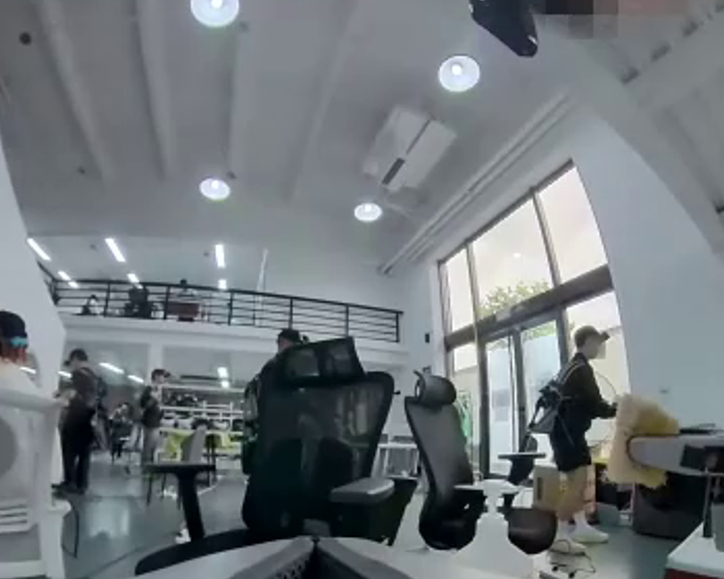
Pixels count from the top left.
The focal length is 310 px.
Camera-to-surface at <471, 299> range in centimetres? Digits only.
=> 604
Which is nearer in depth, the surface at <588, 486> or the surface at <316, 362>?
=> surface at <316, 362>
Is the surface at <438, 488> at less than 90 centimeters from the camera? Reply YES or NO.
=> NO.
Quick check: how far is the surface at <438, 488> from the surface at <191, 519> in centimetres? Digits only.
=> 97
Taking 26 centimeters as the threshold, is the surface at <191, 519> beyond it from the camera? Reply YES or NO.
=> YES.
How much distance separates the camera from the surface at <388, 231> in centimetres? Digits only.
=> 768
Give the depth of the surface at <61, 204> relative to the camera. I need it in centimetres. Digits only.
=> 518
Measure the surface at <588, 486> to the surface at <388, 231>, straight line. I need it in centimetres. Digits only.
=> 631
